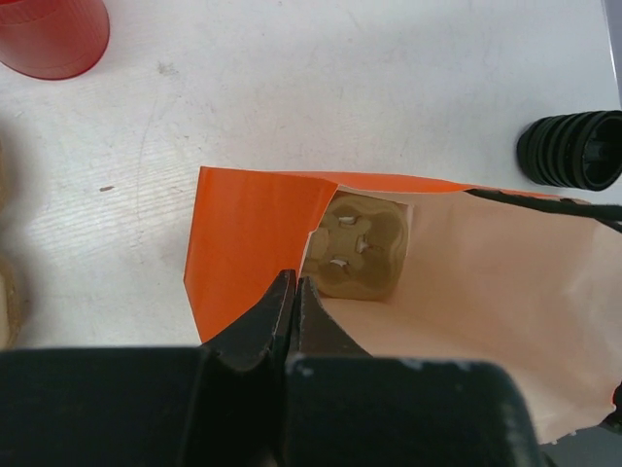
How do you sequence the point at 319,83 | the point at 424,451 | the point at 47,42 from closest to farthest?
1. the point at 424,451
2. the point at 47,42
3. the point at 319,83

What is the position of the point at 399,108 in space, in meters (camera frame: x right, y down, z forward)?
(0.108, -0.154, 0.454)

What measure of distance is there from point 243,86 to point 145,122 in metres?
0.105

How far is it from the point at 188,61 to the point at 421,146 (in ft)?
0.918

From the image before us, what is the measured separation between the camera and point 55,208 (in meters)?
0.350

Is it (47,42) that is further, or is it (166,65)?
(166,65)

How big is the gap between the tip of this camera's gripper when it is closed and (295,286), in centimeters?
2.1

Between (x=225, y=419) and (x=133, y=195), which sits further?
(x=133, y=195)

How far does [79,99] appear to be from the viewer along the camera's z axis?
13.83 inches

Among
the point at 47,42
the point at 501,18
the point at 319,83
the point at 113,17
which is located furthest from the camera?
the point at 501,18

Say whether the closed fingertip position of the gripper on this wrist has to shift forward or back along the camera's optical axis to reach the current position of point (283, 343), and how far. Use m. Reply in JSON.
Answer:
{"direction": "back", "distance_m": 0.068}

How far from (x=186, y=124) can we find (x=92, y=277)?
0.174 meters

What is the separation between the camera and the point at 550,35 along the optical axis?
52.0 cm

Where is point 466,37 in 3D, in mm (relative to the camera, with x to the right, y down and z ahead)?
(198, -253, 478)

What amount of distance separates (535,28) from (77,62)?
55.5 cm

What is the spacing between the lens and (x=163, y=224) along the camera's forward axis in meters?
0.380

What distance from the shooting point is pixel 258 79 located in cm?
40.1

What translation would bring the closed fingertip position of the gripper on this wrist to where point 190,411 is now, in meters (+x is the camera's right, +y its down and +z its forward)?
(-0.005, -0.002, -0.116)

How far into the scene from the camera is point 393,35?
44.7cm

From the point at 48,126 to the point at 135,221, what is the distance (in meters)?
0.113

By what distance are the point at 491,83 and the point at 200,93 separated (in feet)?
1.207

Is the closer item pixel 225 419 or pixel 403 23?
pixel 225 419

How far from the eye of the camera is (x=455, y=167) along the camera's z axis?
48.3 cm

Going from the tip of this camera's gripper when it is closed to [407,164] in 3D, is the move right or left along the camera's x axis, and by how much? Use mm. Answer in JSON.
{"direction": "right", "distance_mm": 124}

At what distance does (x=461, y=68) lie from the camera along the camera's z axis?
0.478 meters

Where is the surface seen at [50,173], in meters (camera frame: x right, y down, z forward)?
(-0.238, -0.059, 0.347)

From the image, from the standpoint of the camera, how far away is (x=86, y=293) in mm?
361
